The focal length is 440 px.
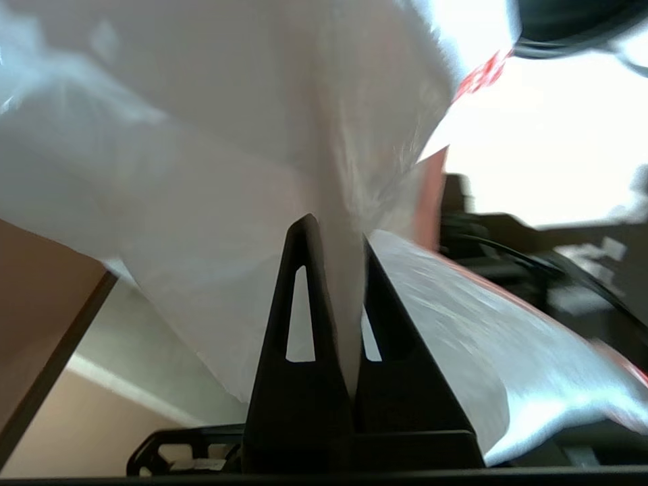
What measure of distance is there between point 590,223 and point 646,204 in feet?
0.275

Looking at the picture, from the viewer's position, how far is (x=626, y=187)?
749 mm

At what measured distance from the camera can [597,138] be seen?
70.8cm

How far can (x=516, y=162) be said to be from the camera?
0.725 meters

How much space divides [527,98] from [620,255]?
1.156 ft

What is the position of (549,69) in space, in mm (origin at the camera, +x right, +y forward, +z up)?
(315, 652, 246)

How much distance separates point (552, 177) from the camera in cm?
73.9

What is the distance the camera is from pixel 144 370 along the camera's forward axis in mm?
956

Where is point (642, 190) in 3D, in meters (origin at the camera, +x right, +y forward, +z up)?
(0.509, 0.753, 0.085)

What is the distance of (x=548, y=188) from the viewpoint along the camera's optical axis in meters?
0.749

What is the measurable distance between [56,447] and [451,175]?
3.502 ft

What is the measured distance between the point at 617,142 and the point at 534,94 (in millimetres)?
159

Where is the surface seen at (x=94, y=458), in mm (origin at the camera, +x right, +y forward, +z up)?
(-550, 996, -518)

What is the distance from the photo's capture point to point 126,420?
0.992 meters

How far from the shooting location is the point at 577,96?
675 mm

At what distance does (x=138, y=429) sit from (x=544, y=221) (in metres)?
0.967

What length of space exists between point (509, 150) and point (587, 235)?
224mm

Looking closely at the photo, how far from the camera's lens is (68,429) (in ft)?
3.222
